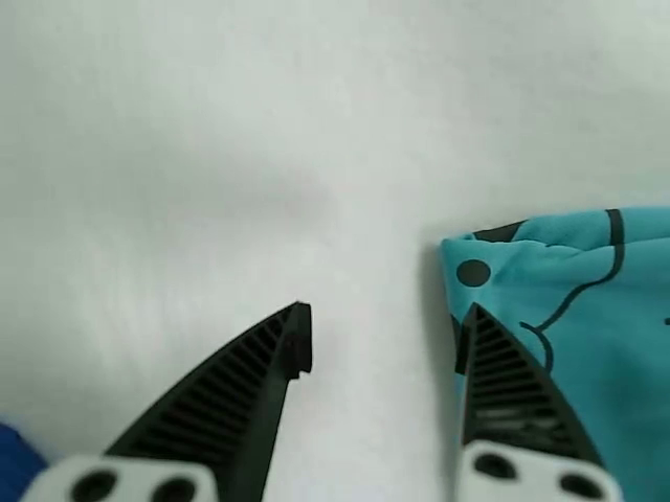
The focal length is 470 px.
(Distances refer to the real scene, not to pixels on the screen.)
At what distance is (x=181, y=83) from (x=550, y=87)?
5.18 inches

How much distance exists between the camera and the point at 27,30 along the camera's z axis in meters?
0.168

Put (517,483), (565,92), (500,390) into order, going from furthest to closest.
(565,92) → (500,390) → (517,483)

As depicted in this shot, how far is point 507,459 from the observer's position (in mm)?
75

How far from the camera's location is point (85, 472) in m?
0.073

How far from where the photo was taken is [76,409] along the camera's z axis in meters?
0.198

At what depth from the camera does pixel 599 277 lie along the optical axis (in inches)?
6.83

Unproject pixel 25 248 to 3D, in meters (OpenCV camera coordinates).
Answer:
(-0.120, -0.001, 0.185)

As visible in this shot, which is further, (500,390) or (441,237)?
(441,237)

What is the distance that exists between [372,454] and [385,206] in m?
0.105

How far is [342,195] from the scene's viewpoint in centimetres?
17.8

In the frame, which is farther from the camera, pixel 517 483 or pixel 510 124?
pixel 510 124

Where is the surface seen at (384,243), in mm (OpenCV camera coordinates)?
(19, -3, 181)

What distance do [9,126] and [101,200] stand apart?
42mm

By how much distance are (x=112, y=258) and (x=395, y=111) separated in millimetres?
122

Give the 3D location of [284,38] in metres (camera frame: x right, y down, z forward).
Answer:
(-0.018, -0.075, 0.167)

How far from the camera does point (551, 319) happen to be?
17.9 cm

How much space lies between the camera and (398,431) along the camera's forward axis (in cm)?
19.7

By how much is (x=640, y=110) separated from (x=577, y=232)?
0.160ft

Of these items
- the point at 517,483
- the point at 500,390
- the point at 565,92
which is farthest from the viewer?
the point at 565,92

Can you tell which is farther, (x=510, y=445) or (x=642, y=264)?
(x=642, y=264)

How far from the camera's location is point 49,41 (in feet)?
0.554

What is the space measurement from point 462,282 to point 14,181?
0.172 m
